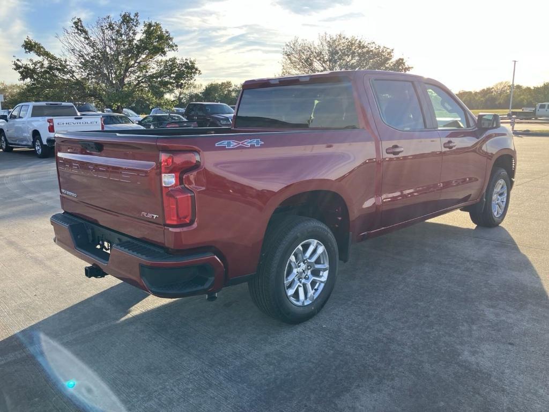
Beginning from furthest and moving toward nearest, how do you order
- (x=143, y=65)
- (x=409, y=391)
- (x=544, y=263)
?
(x=143, y=65)
(x=544, y=263)
(x=409, y=391)

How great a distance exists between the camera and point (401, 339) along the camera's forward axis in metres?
3.24

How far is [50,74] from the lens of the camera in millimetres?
26391

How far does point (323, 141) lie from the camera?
11.3ft

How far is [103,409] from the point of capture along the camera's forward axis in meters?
2.54

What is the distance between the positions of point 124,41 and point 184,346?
27138mm

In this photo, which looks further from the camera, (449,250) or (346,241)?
(449,250)

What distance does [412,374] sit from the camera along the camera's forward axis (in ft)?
9.22

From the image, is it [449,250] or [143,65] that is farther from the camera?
[143,65]

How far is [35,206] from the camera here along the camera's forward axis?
7.55m

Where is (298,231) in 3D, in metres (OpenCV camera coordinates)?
(0.18, 0.19, 3.29)

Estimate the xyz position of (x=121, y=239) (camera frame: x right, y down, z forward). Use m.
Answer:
(-1.07, 0.24, 3.14)

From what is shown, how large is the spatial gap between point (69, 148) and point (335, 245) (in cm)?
231

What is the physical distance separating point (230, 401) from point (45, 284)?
2604mm

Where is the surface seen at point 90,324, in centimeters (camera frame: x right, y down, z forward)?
(-146, 93, 353)

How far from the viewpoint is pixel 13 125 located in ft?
54.3

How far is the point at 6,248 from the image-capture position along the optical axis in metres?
5.39

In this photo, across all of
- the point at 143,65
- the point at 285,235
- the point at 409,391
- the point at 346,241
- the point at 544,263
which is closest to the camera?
the point at 409,391

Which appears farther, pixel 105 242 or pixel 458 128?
pixel 458 128

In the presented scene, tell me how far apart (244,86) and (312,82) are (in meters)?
1.00

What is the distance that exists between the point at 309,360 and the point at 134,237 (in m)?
1.44

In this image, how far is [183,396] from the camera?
2.64 m

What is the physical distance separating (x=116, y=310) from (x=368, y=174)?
2.44 metres
